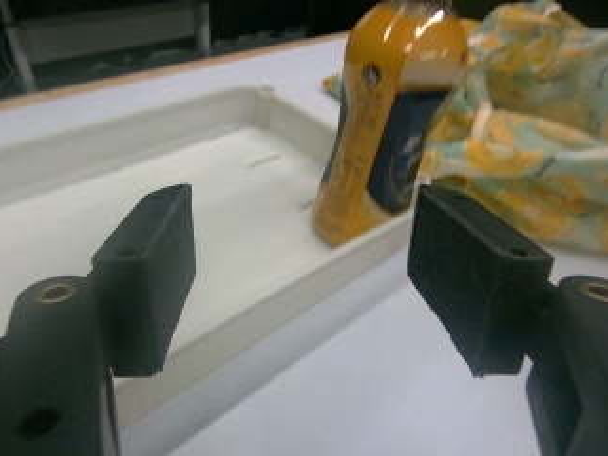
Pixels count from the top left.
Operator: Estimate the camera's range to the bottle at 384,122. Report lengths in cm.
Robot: Around 21.3 centimeters.
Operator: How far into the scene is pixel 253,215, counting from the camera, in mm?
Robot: Around 287 millimeters.
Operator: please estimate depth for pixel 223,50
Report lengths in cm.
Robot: Around 239.5 centimeters.
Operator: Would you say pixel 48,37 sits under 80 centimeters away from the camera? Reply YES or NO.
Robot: NO.
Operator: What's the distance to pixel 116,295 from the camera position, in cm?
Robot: Around 7.5 centimeters.
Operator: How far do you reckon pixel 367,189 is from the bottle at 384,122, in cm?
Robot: Around 4.1 centimeters.
